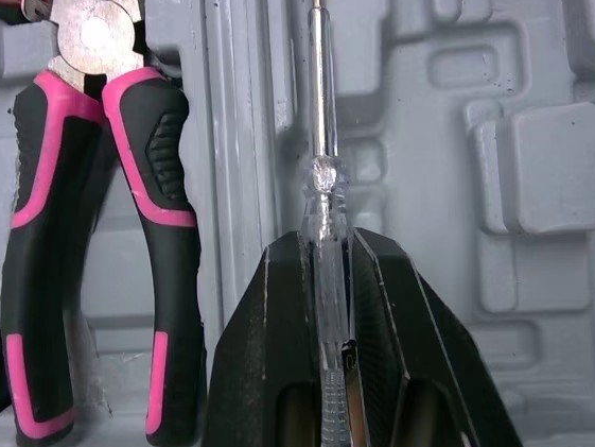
Ranking the spot at pixel (390,443) and the spot at pixel (560,245) by depth, the farther comes out as the spot at pixel (560,245).
Out of the spot at pixel (55,135) and the spot at pixel (270,293), the one further from the camera is the spot at pixel (55,135).
Measured from the camera, the spot at pixel (211,304) is 113mm away.
The distance between the lens and the spot at pixel (499,49) is 102mm.
From the viewpoint of this photo, the spot at pixel (49,208) is 120mm away.
